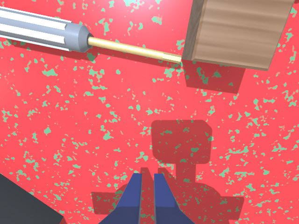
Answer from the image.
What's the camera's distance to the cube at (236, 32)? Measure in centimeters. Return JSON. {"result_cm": 5.9}
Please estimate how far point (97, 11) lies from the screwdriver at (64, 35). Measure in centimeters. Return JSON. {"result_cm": 2.3}
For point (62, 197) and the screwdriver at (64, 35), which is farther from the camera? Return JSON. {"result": "point (62, 197)"}
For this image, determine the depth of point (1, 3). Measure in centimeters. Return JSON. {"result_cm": 8.8}
